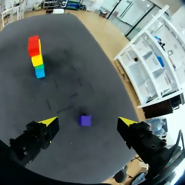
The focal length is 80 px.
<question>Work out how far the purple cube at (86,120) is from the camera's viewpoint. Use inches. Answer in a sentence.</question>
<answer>The z-distance from the camera to the purple cube at (86,120) is 9.0in.</answer>
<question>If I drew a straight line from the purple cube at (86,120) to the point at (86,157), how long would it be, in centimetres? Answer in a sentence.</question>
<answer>As the crow flies, the purple cube at (86,120) to the point at (86,157) is 13.9cm.</answer>
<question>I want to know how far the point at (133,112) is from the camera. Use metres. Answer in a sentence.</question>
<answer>The estimated depth of the point at (133,112) from the camera is 0.358m.</answer>
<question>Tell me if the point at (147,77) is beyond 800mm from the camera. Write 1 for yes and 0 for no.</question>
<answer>1</answer>
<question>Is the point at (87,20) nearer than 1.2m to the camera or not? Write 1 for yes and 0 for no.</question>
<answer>0</answer>
